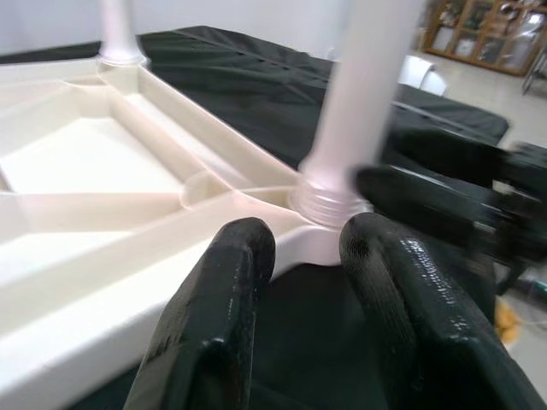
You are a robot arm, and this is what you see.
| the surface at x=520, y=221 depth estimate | 0.173 m. |
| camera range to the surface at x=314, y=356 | 0.193 m. |
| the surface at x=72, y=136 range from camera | 0.315 m. |
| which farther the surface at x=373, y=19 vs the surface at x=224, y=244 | The surface at x=373, y=19. |
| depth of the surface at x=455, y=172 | 0.232 m. |
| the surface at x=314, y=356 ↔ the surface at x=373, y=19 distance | 0.182 m. |
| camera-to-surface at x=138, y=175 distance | 0.278 m. |
